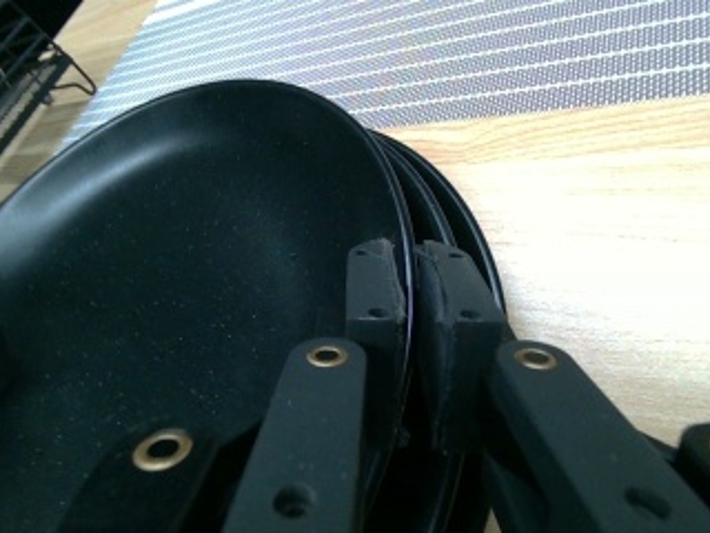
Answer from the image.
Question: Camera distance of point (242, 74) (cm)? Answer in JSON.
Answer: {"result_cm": 28.9}

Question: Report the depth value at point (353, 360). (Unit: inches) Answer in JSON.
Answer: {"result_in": 2.8}

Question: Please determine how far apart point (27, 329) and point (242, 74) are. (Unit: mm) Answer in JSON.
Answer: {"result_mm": 180}

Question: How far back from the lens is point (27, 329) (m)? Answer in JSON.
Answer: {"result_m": 0.205}

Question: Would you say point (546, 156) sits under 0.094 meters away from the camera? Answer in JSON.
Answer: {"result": false}

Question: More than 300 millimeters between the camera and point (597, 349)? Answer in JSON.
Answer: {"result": false}

